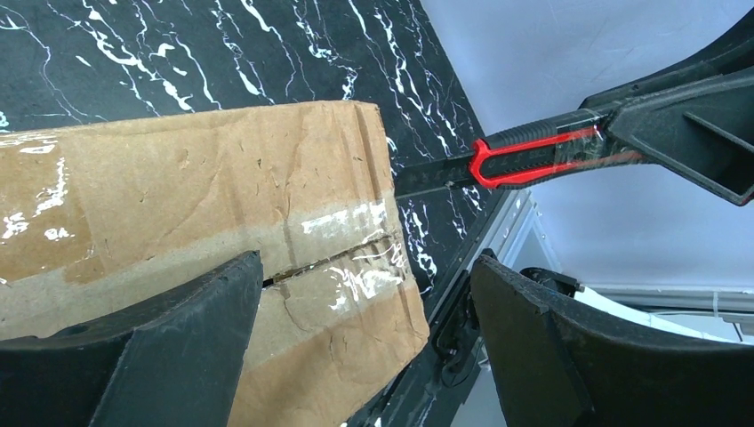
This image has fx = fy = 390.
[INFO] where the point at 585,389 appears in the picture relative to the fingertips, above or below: below
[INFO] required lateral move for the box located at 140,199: left
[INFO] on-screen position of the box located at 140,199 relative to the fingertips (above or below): above
